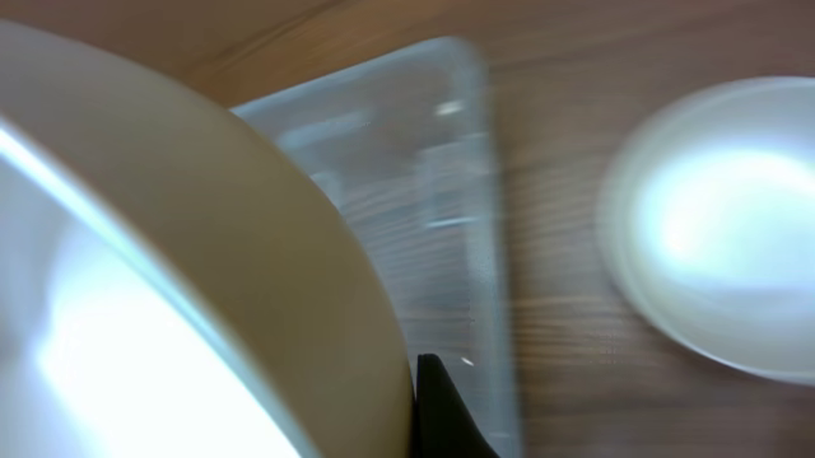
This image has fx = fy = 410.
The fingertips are 10.4 in off the work surface.
